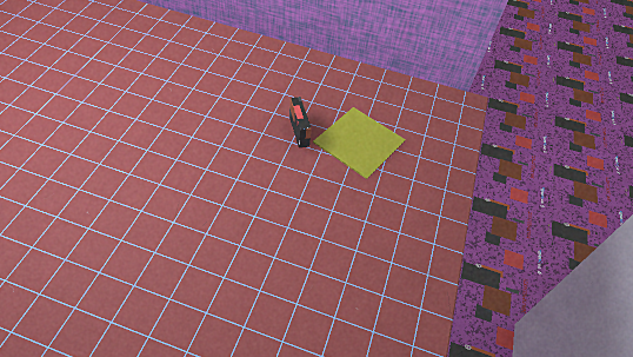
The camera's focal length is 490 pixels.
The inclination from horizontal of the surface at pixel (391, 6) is 90°.
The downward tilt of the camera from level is 53°.
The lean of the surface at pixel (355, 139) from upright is 90°.
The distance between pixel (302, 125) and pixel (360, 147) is 10 cm.
